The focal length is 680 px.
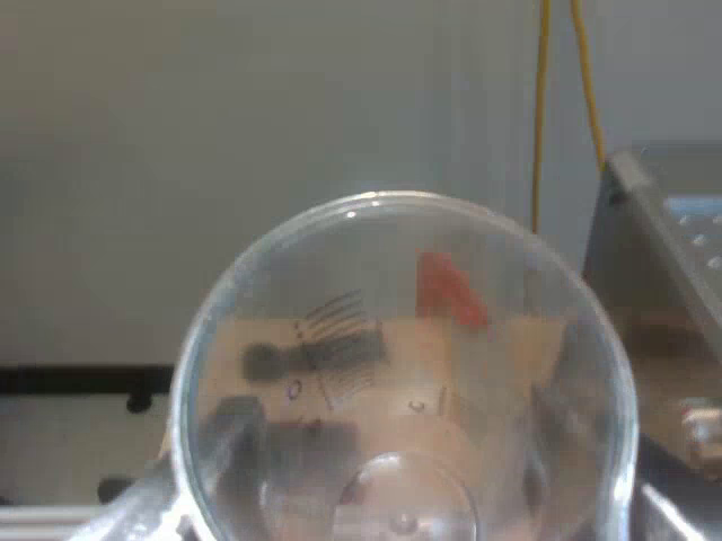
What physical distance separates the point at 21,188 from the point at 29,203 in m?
0.034

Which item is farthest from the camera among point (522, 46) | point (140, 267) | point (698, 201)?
point (140, 267)

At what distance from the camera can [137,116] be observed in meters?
1.132

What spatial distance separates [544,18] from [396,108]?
263mm

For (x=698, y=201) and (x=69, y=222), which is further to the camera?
(x=69, y=222)

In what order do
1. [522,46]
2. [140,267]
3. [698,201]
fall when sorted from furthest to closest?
[140,267], [522,46], [698,201]

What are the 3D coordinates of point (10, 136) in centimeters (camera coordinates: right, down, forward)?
(-60.7, -25.5, 116.6)

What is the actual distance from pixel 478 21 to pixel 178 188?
59.4cm

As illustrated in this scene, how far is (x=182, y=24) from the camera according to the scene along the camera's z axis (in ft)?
3.291

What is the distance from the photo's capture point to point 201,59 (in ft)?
3.432

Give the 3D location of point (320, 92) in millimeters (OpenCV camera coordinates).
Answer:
(-78, -310, 1089)

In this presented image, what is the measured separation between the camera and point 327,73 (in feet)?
3.492

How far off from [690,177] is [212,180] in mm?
943

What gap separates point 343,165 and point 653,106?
1.647 ft

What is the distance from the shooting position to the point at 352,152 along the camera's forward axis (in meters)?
1.162

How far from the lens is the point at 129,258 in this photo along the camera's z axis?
4.485 ft

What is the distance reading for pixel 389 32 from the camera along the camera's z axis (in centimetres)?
101.2

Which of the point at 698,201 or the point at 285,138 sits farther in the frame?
the point at 285,138

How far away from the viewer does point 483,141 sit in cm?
113.7

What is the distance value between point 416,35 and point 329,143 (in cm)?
23.3

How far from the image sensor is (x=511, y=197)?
3.967 feet

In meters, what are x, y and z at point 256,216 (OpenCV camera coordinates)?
(-0.211, -0.132, 1.271)
